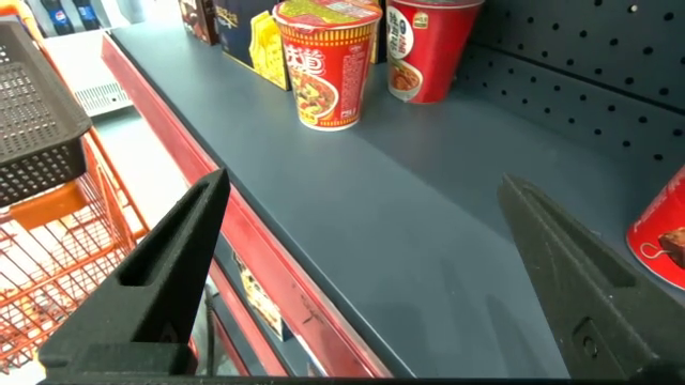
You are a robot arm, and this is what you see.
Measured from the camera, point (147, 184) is 155 cm away.
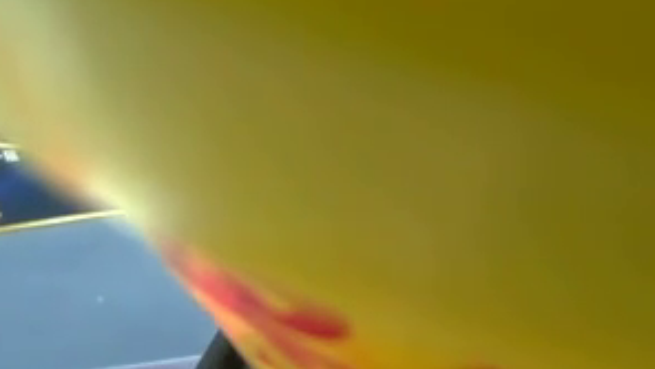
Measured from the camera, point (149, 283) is 37 cm away.
